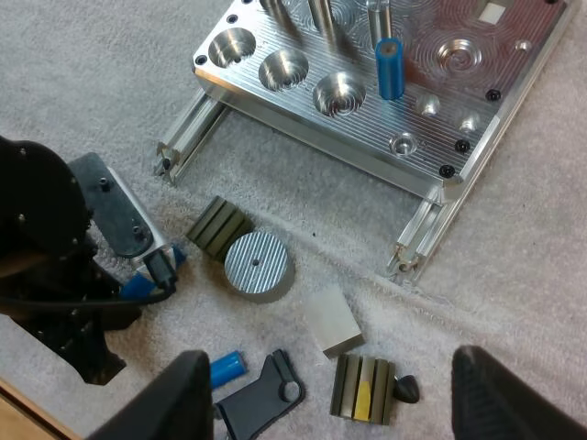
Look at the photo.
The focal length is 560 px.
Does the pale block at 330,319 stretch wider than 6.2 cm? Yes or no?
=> No.
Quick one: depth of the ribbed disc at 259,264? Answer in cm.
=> 41.8 cm.
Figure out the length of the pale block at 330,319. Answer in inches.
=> 1.8 in.
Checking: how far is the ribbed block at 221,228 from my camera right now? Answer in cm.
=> 43.0 cm.
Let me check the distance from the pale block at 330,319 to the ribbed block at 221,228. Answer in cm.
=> 11.2 cm.
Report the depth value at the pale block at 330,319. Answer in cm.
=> 38.6 cm.
